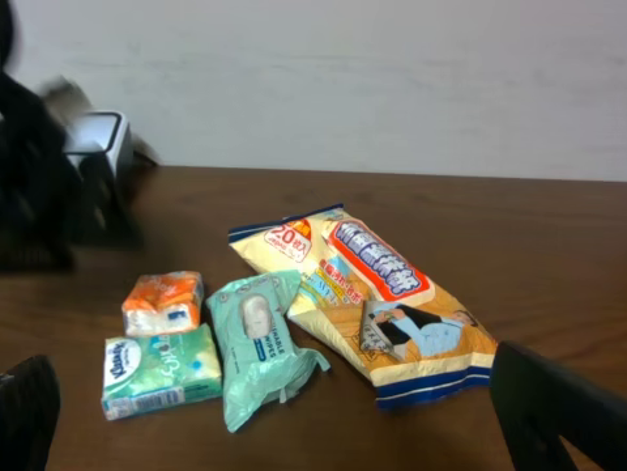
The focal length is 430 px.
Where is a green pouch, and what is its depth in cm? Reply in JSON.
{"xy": [271, 366], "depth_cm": 26.2}
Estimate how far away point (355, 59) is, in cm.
53.1
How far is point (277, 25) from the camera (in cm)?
51.6
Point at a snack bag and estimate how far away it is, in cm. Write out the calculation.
Position in the image: (323, 242)
Opposite edges: (281, 220), (456, 390)
Size in pixels = sqrt((456 - 281)^2 + (390 - 220)^2) = 244 px
Real size: about 18.4 cm
Depth = focal length * real size / size in pixels = 430 * 18.4 / 244 = 32.4 cm
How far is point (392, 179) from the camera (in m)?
0.591
